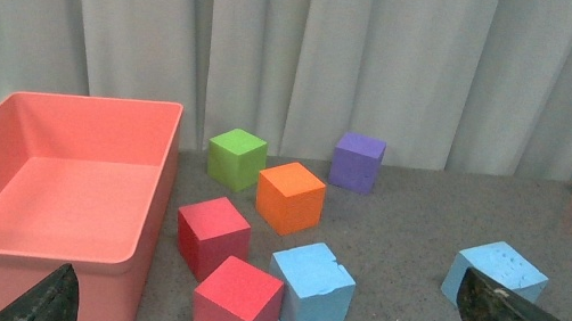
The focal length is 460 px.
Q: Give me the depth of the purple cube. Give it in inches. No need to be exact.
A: 25
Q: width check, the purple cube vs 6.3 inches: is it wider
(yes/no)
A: No
